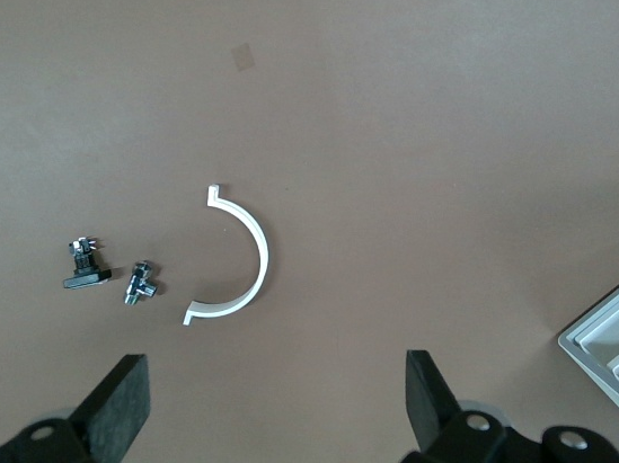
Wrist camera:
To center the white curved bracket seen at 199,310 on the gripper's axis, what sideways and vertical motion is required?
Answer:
left 13.3 centimetres and down 12.3 centimetres
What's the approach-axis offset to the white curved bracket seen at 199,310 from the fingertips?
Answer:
40.3 centimetres
